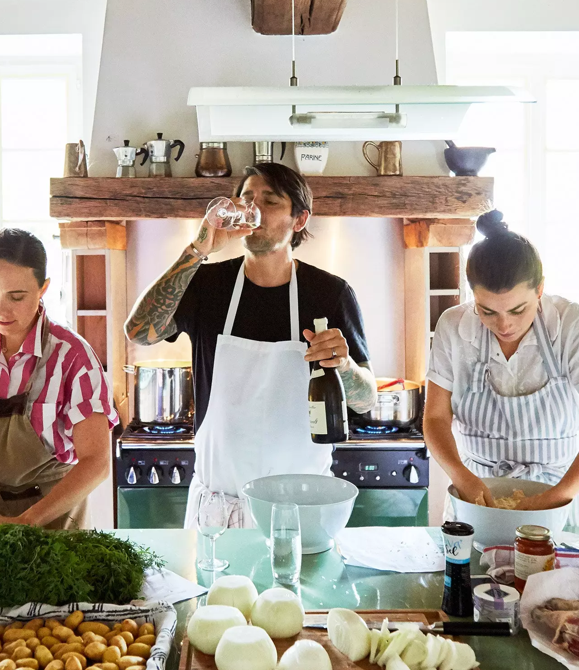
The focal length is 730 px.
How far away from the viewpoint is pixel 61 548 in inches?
54.7

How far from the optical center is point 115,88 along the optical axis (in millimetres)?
3691

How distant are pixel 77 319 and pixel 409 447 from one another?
184 cm

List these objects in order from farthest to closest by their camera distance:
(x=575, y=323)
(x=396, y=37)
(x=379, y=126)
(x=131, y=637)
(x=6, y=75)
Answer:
(x=6, y=75) → (x=396, y=37) → (x=575, y=323) → (x=379, y=126) → (x=131, y=637)

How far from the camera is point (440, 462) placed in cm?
203

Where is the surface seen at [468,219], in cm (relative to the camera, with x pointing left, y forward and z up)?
(-92, 376, 60)

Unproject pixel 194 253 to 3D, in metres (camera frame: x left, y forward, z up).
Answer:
(0.29, 2.24, 0.25)

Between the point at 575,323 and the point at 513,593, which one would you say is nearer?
the point at 513,593

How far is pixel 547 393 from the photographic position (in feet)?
7.01

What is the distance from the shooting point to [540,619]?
1296mm

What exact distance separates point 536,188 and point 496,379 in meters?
2.61

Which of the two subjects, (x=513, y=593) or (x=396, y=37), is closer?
(x=513, y=593)

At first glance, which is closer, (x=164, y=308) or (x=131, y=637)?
(x=131, y=637)

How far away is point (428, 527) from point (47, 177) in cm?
332

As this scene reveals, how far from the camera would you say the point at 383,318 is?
13.4 ft

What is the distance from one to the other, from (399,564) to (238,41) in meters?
2.92

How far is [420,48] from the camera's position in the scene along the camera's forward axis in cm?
370

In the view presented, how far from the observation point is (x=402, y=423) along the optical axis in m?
3.48

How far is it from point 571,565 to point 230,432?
1.11 m

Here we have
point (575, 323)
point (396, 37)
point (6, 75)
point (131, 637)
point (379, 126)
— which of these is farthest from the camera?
point (6, 75)

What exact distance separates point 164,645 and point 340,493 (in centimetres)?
75

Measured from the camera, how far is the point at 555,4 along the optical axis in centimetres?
398

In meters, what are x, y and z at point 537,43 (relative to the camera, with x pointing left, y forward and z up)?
(-1.41, 4.15, 1.66)
